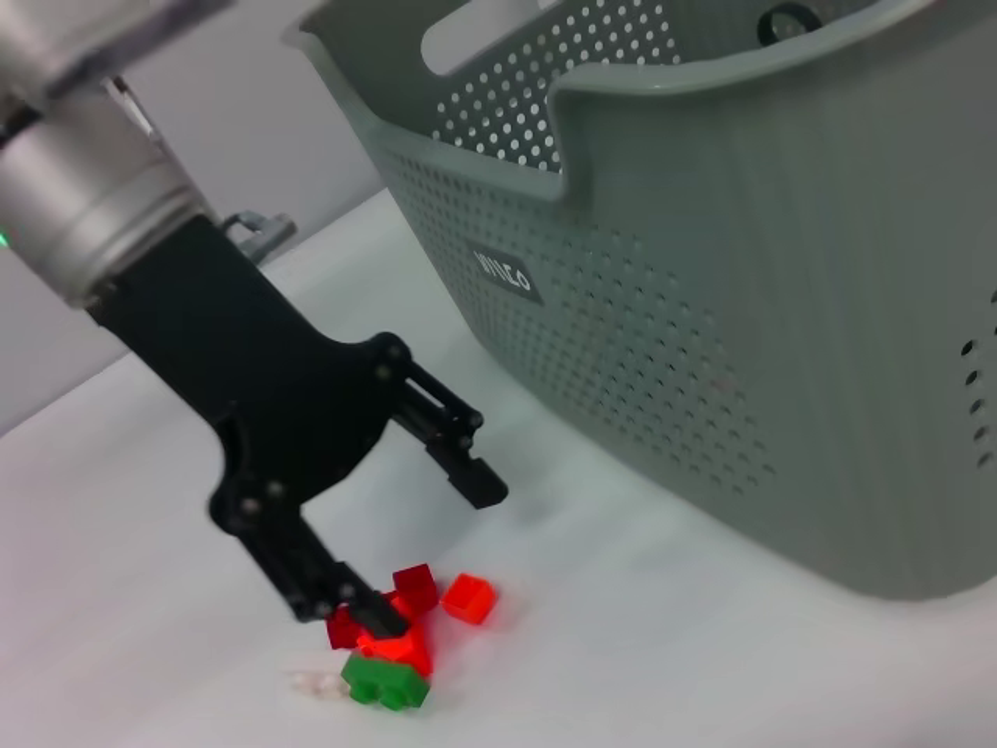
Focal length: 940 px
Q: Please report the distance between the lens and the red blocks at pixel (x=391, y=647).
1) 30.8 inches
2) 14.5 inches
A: 2) 14.5 inches
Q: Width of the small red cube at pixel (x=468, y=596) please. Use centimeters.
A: 2.0 centimeters
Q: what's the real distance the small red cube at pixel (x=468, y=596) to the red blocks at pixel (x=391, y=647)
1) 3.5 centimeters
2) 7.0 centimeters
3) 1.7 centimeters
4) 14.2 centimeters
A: 1) 3.5 centimeters
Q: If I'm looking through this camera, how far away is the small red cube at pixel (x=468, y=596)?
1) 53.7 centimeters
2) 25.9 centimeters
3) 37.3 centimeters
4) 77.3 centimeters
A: 3) 37.3 centimeters
